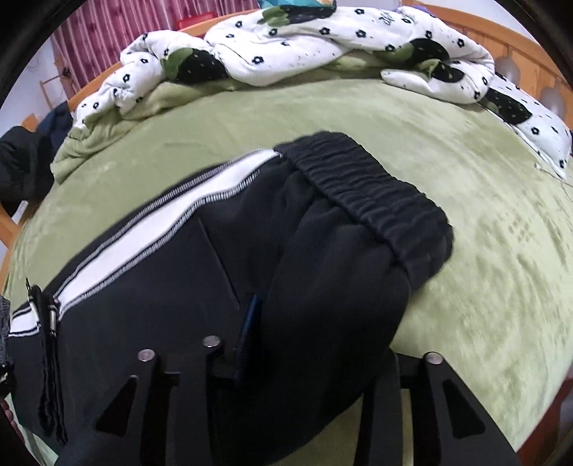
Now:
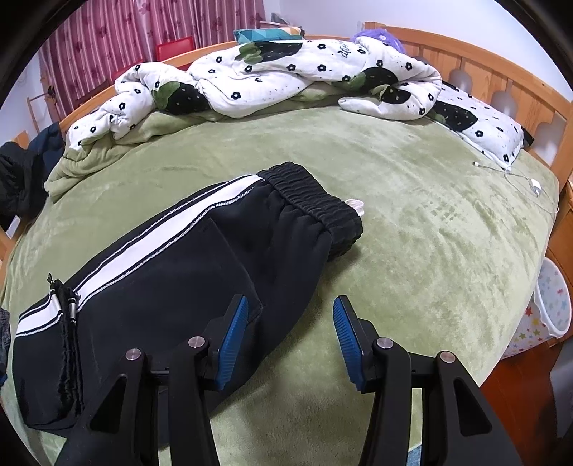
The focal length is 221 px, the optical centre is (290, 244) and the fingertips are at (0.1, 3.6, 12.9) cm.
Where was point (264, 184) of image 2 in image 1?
[279, 163]
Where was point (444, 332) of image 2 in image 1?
[505, 407]
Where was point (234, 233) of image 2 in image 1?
[229, 246]
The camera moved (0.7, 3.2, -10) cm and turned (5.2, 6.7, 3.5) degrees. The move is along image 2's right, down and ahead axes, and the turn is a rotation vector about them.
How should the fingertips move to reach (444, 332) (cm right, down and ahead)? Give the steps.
In image 1: (505, 407)
Lens distortion: too large to triangulate
Estimated depth ≈ 17.5 cm
Right of the camera ≈ 15.9 cm
Down from the camera ≈ 9.1 cm
Offset = (right, down, depth) - fingertips = (15.9, 9.1, 17.5) - (0.1, 3.6, 12.9) = (15.8, 5.5, 4.6) cm
Between the fingers? no
